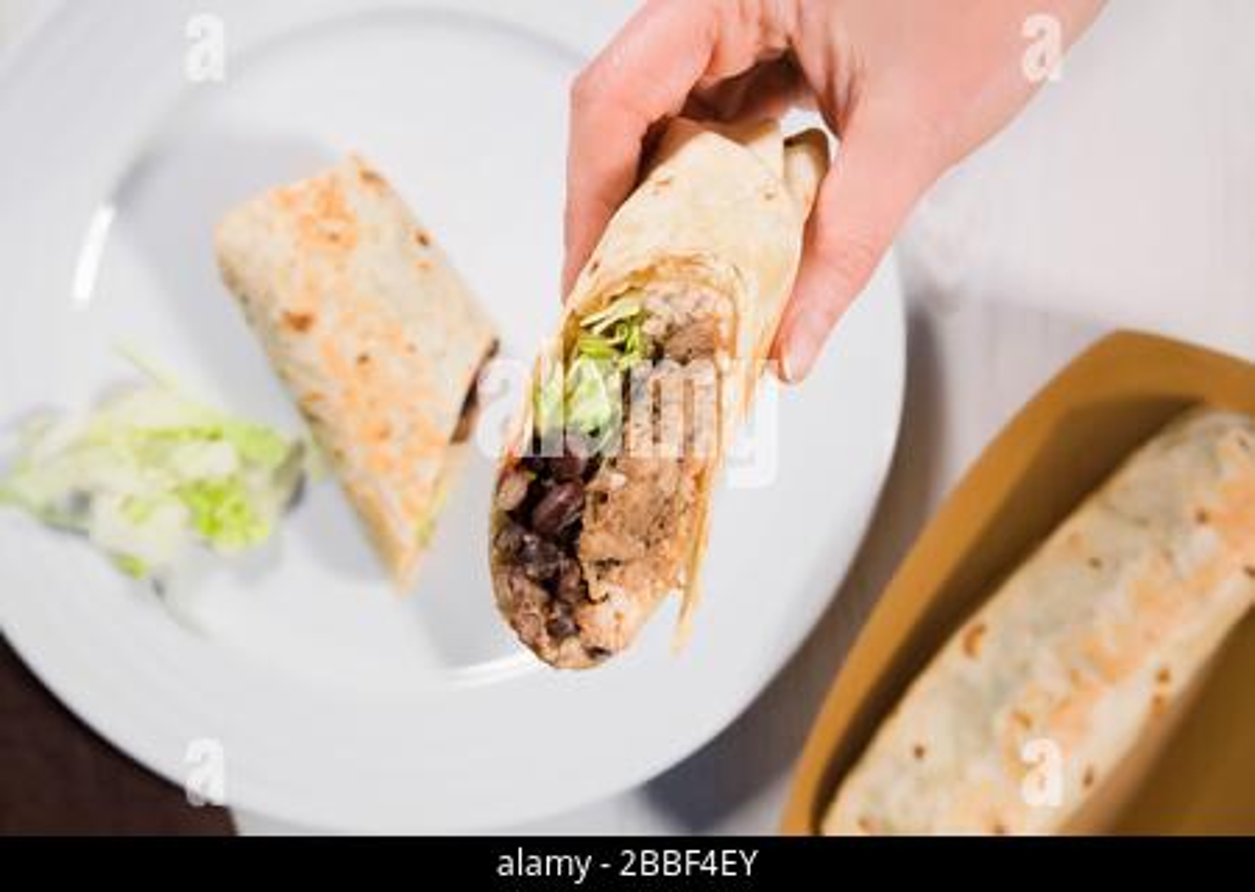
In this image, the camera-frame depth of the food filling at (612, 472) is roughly 413 millimetres.
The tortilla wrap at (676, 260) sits 410 millimetres from the camera.
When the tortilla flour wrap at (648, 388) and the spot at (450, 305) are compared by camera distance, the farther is the spot at (450, 305).
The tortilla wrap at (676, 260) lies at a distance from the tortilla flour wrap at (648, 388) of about 26 millimetres.
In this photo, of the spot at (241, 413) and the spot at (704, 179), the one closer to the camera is the spot at (704, 179).
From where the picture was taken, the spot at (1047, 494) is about 543 millimetres away.
